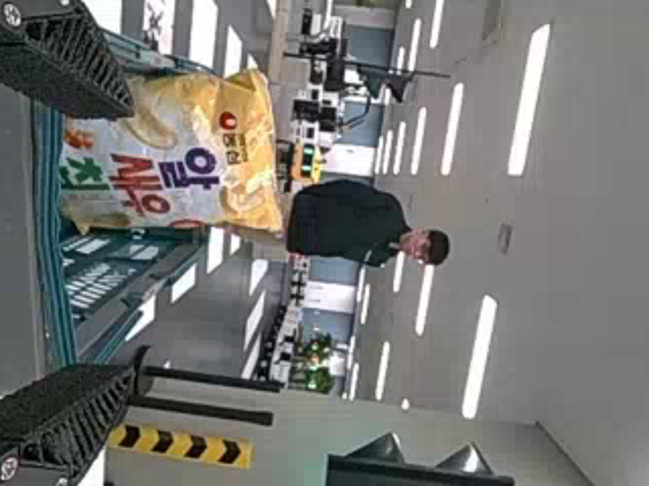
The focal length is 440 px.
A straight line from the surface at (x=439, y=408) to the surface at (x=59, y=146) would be 5.66 metres long.
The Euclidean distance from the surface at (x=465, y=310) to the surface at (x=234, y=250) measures 2.68 metres.
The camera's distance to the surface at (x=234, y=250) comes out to 5.14 metres.
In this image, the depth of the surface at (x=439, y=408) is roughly 5.29 metres.
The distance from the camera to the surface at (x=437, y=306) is 5.97 metres.
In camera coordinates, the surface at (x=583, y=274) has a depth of 2.86 metres.
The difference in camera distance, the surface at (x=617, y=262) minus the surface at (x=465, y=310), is -2.31 metres.
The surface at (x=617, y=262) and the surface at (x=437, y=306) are 3.49 metres apart.
